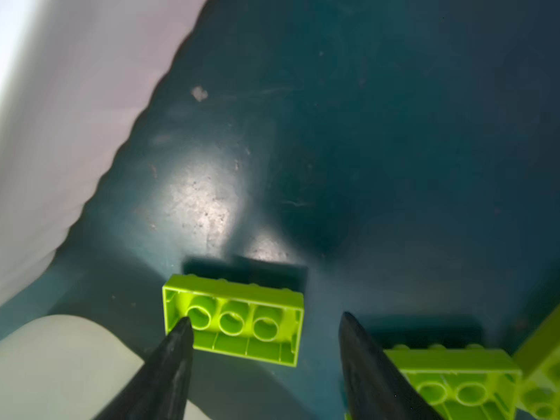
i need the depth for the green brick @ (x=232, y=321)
That's 11.2 cm.
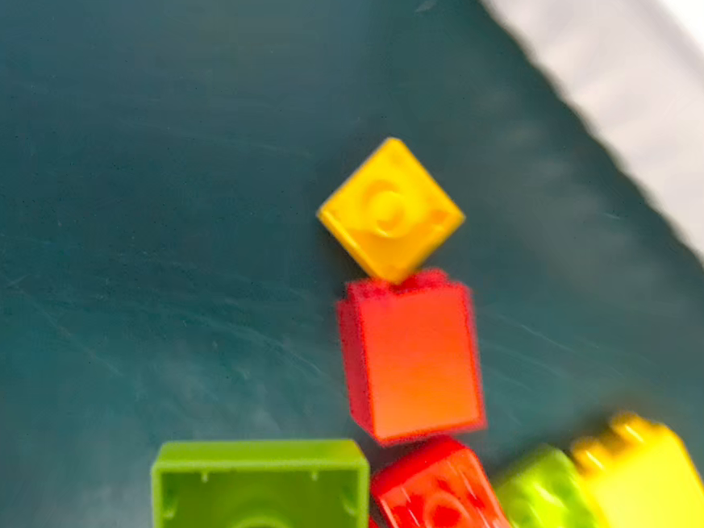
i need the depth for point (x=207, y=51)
That's 18.3 cm.
